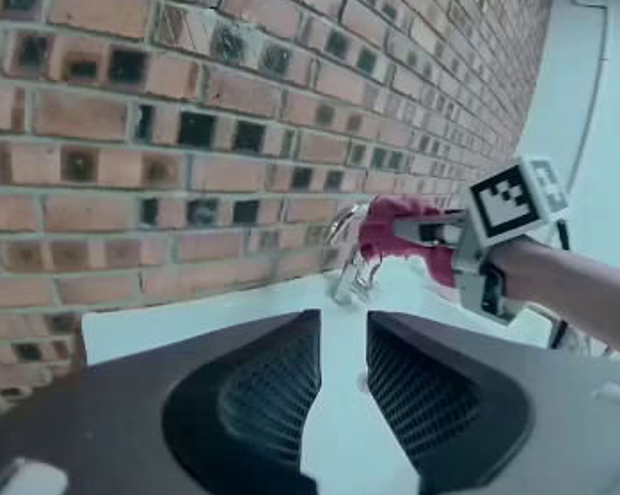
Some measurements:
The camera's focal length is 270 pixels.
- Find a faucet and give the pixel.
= (345,284)
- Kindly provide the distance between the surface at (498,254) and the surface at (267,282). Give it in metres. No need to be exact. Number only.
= 0.43
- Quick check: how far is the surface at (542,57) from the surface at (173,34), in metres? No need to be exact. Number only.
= 1.73
